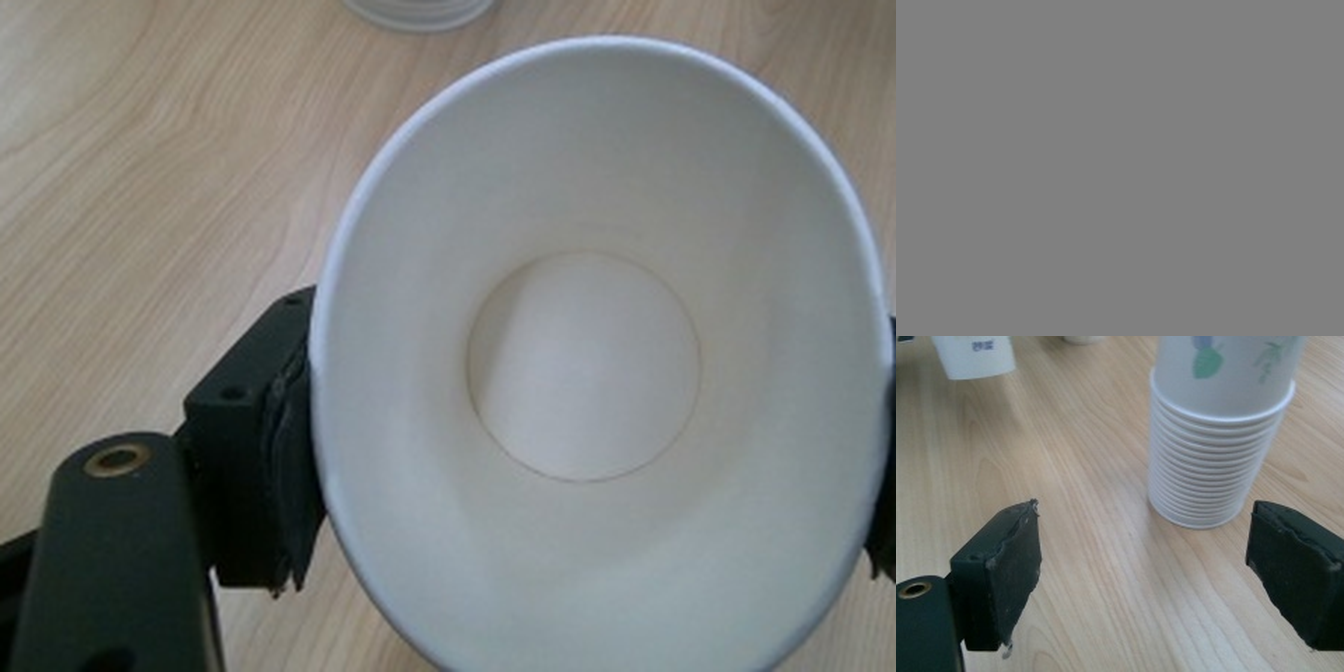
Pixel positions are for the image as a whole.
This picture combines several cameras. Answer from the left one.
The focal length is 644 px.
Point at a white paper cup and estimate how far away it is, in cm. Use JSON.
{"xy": [589, 184], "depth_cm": 10.8}
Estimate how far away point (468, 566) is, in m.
0.089
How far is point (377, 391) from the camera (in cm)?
9.2
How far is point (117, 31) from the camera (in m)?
0.230
